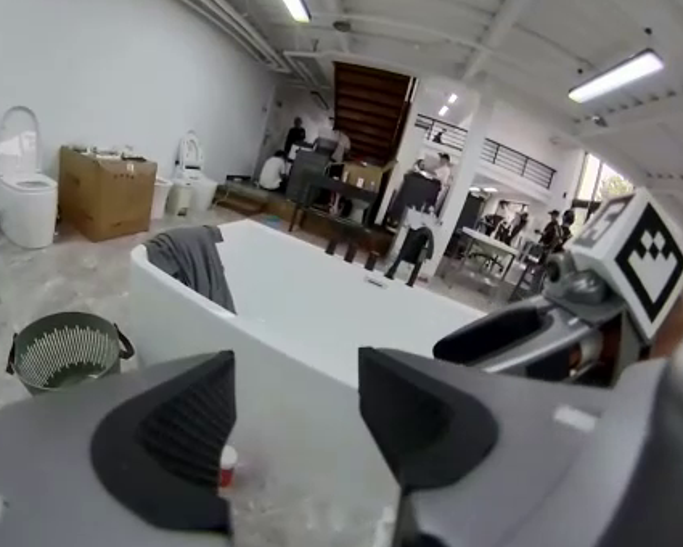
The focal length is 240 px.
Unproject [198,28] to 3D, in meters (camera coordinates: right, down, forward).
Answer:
(-1.558, -2.883, 1.616)

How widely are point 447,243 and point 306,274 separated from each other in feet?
9.407

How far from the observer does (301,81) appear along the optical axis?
4.032m

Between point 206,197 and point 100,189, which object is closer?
point 100,189

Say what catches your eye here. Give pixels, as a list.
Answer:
- bottle (225,465)

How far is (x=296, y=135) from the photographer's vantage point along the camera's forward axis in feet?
14.800

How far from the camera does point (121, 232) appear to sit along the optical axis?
1.432 m

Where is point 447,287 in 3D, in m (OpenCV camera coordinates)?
(1.480, 0.211, 3.379)

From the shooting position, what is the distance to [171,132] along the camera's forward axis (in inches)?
83.05

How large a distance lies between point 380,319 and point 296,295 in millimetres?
397

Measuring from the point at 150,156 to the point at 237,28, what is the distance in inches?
79.64

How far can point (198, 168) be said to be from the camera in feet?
8.791

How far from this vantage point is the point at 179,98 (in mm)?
1963

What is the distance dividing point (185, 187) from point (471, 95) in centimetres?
406.6

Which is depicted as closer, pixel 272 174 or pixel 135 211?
pixel 135 211

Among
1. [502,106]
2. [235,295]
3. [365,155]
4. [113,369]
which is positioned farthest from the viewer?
[365,155]

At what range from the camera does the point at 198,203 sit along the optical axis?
2559 mm

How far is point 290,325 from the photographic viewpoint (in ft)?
3.759
